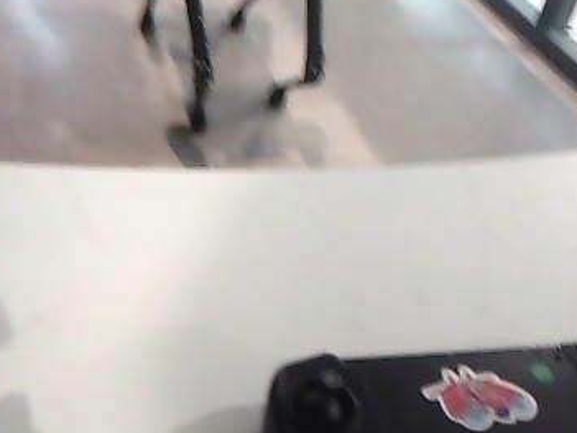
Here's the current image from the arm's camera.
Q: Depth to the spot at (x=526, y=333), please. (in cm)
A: Approximately 42.4 cm.
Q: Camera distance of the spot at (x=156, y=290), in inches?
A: That's 15.7 in.
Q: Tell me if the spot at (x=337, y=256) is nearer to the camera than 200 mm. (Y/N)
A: N
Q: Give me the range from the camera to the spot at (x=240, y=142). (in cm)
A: 177.7 cm from the camera.
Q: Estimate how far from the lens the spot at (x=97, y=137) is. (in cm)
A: I'd say 170.6 cm.
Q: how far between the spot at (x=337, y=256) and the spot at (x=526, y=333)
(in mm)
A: Looks like 114 mm.
